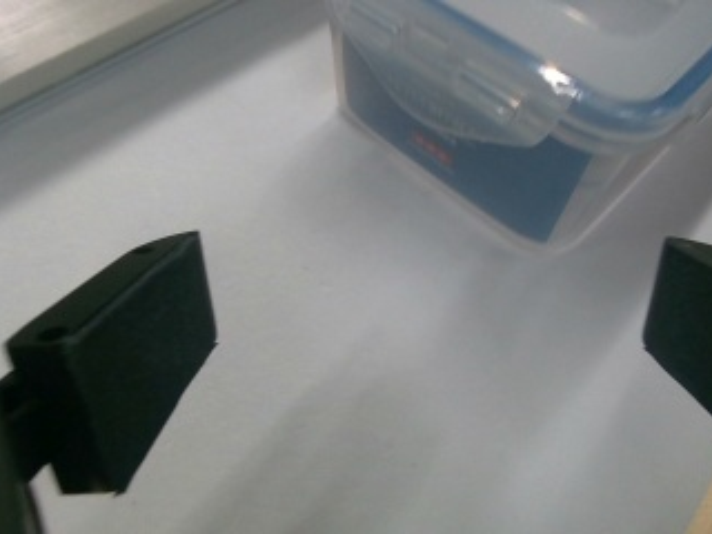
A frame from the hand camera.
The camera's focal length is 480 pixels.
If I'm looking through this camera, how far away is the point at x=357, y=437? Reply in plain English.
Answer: Roughly 0.13m from the viewpoint.
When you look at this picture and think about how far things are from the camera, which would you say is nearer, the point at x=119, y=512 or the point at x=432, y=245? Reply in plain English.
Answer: Should be the point at x=119, y=512.
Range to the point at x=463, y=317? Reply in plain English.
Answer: Close to 0.15m.
